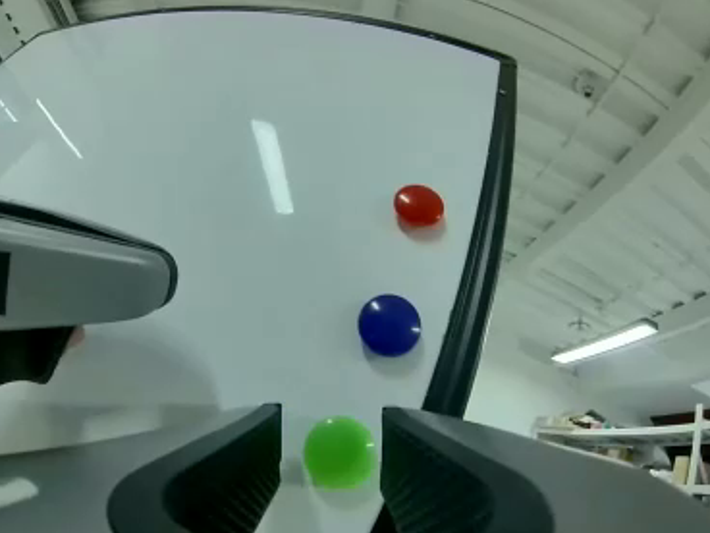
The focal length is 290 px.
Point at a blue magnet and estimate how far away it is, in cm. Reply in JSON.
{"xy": [392, 325], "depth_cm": 13.4}
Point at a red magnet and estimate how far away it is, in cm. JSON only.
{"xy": [417, 209], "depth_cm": 15.4}
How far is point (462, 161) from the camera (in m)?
0.171
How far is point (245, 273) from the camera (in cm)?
14.0
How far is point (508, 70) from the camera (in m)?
0.229
